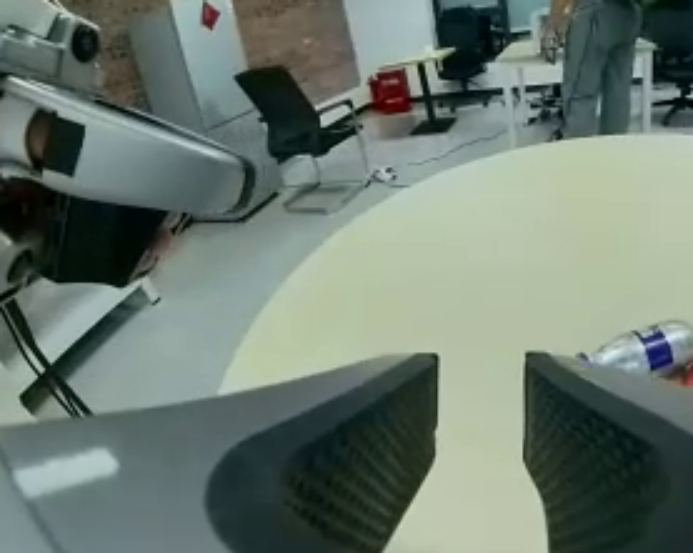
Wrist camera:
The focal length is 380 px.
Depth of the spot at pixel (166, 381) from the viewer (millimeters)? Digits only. 1715
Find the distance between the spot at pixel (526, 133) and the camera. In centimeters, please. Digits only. 272.4
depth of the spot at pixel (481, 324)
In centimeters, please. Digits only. 37.9
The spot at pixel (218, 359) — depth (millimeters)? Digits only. 1733
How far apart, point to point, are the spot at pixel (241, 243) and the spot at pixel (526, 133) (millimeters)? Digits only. 2327
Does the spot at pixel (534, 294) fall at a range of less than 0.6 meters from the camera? yes
